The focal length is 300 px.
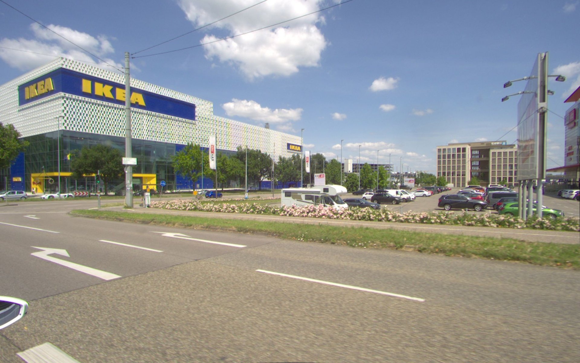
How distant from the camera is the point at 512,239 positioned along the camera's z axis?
7.59 metres

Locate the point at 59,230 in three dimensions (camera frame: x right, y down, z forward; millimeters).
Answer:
(-8549, 1538, 10985)

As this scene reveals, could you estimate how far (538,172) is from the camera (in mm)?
10402

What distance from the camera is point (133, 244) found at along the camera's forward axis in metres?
8.08

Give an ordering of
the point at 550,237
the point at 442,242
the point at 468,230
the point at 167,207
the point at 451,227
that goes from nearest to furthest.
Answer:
the point at 442,242
the point at 550,237
the point at 468,230
the point at 451,227
the point at 167,207

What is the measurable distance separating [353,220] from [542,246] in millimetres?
7400

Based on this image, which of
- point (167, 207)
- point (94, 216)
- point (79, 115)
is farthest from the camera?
point (79, 115)

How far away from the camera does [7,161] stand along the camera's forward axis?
56999 mm

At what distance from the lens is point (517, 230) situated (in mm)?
10064

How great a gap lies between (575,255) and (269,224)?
821 centimetres

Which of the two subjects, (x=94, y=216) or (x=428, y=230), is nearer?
(x=428, y=230)

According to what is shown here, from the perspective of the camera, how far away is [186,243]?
8444 millimetres

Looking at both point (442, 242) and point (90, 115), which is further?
point (90, 115)

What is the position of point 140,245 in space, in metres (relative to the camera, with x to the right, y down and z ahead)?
(-4.04, 1.50, 8.01)

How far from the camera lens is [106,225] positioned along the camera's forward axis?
1253 cm

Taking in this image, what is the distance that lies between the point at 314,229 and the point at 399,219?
16.2ft

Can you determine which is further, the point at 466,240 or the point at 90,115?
the point at 90,115

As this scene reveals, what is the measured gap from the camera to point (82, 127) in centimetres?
7582

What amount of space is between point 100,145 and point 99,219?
6114 cm

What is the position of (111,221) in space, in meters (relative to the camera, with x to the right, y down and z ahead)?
(-8.60, 1.59, 14.29)

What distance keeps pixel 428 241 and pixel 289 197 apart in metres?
23.2

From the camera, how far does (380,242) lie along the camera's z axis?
8028 millimetres

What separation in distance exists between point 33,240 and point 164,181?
28.1 m
